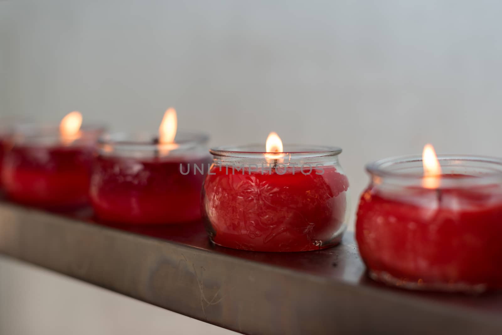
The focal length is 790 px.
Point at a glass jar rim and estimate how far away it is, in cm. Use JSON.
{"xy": [260, 153], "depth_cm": 34.2}
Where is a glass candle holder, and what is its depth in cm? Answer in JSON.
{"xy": [276, 198], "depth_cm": 33.5}
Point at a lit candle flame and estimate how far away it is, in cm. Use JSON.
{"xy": [168, 132], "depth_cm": 41.5}
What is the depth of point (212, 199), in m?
0.351
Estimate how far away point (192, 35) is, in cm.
54.4
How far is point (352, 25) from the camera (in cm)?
46.4
